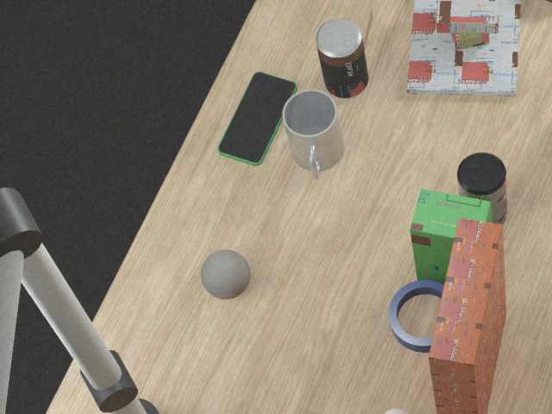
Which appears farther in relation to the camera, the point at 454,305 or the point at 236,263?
the point at 236,263

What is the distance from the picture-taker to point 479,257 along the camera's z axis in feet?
6.89

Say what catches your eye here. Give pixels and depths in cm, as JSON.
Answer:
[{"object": "ball", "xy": [225, 274], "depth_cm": 237.2}, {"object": "can", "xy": [342, 58], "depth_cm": 244.7}]

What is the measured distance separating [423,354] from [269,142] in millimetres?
401

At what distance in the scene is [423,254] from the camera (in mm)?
2312

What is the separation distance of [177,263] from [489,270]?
21.54 inches

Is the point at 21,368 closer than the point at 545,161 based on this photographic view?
No

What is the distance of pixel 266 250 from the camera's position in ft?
8.05

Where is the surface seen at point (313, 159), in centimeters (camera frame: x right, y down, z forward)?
(5.2, -6.6, 241.5)

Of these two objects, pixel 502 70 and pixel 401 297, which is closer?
pixel 401 297

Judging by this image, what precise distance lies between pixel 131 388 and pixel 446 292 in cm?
41.6

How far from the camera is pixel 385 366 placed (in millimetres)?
2349

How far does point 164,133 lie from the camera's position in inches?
133.91

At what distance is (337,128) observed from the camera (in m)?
2.44

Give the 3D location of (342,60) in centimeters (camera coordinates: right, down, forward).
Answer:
(9.5, -20.8, 245.3)

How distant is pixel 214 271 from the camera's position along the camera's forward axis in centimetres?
237.5

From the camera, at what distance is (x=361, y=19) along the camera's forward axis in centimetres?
257.8

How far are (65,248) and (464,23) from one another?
1.11m
